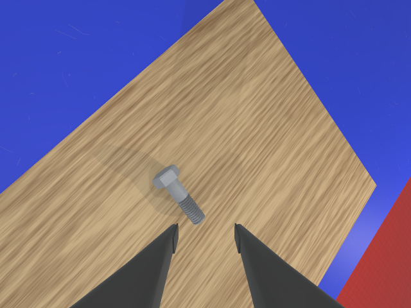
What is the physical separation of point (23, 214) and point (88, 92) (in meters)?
0.119

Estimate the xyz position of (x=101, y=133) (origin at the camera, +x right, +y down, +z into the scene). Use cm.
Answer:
(-9.9, -1.9, 19.6)

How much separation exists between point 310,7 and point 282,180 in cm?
24.8

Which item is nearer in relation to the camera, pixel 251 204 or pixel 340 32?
pixel 251 204

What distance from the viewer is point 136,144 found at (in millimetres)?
208

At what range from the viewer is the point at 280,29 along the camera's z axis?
0.273 m

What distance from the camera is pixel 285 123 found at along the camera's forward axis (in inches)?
10.96

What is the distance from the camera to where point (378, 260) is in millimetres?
1409

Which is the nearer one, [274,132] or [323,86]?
[274,132]

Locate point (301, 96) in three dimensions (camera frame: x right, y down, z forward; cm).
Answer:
(13.6, -8.1, 28.9)

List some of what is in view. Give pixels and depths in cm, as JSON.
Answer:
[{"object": "bolt", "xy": [178, 193], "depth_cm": 20.5}]

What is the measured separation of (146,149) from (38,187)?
0.096m

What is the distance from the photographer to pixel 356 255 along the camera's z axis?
340 mm

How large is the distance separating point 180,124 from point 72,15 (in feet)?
0.451

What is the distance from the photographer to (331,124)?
312mm

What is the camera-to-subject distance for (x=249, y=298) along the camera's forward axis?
26.3 centimetres

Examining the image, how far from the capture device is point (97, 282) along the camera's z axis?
198 mm
